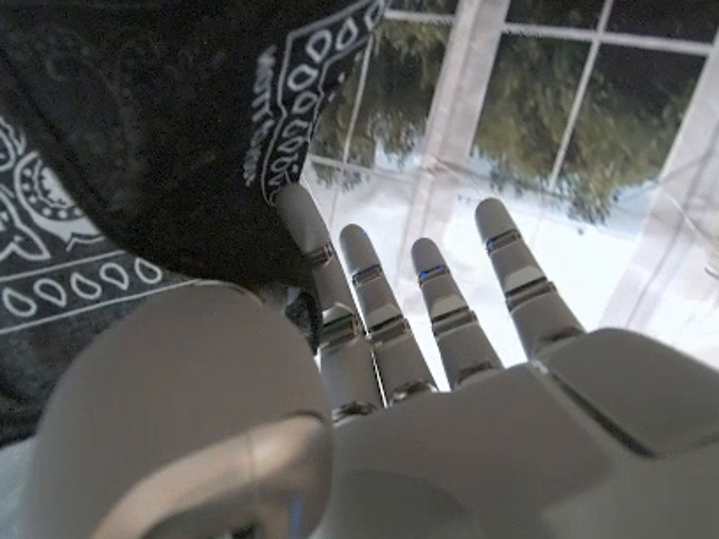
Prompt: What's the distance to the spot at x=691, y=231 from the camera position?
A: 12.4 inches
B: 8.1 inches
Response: A

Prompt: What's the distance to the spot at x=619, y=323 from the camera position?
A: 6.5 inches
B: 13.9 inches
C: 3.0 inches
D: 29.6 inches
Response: B

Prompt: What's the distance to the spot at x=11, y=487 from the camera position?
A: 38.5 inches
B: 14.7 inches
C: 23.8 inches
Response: A

